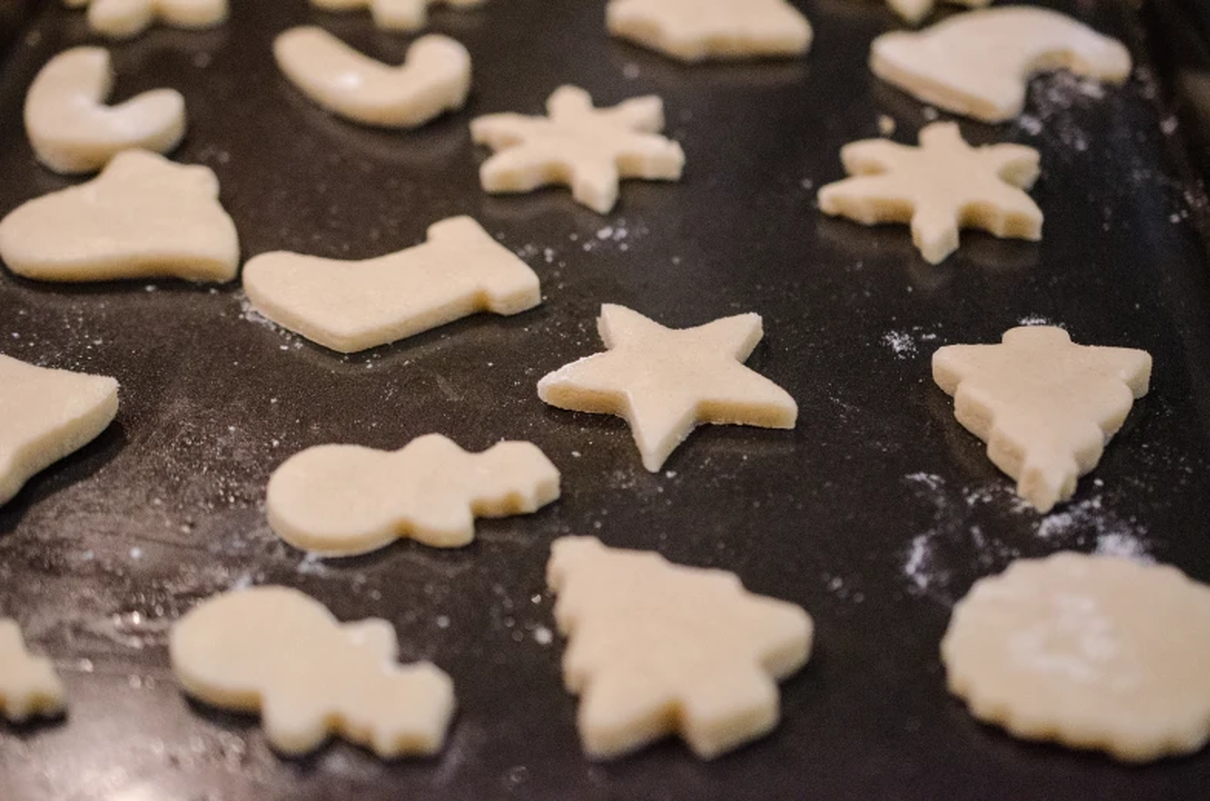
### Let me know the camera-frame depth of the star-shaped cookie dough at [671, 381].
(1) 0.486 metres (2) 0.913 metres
1

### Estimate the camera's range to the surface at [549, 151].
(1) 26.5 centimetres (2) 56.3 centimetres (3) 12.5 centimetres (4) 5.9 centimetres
2

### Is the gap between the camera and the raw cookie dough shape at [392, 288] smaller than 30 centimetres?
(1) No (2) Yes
1

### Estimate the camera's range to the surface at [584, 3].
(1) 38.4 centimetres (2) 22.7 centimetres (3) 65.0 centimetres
3

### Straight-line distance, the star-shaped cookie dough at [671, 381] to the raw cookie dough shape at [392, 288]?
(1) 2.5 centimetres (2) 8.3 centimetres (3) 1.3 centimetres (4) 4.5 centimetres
2

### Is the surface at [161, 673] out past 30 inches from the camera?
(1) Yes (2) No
2

